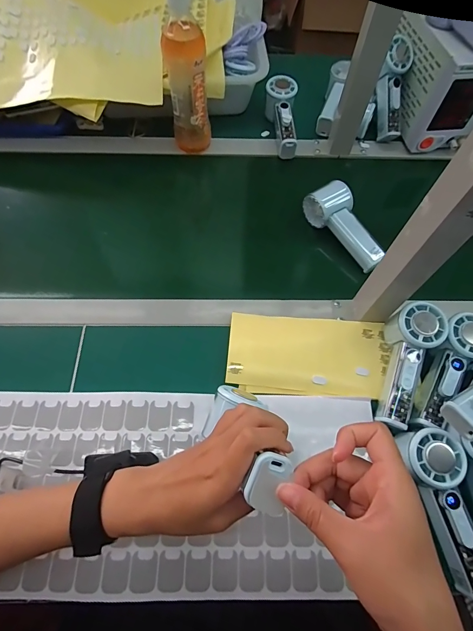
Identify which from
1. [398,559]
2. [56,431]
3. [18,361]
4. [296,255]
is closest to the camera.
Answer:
[398,559]

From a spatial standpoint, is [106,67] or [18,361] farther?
[106,67]

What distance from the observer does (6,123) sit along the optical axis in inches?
23.83

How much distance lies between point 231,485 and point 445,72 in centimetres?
64.3

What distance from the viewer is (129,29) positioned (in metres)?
0.595

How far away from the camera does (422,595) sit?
0.179m

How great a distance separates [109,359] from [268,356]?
25.4cm

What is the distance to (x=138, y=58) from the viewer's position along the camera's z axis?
542 mm

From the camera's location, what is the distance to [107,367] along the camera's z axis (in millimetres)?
520

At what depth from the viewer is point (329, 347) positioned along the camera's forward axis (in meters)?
0.443

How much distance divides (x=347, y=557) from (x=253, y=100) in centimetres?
71.3

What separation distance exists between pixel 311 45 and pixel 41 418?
223.7 cm

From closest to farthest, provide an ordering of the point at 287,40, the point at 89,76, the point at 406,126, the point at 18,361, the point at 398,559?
the point at 398,559, the point at 18,361, the point at 89,76, the point at 406,126, the point at 287,40

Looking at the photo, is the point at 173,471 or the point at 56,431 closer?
the point at 173,471

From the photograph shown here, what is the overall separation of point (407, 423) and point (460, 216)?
9.24 inches

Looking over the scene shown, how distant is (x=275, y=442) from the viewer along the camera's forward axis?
250mm

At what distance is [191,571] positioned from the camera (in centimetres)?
33.3

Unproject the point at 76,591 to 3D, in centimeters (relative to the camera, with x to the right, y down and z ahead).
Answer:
(-15.3, 26.5, 32.1)

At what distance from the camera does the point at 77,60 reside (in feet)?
1.748

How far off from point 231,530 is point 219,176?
103.3 centimetres

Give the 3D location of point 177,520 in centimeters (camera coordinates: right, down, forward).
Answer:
(-4.6, 15.8, 25.7)

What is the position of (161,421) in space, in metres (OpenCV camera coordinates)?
(-0.087, 0.123, 0.387)

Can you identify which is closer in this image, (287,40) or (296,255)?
(296,255)
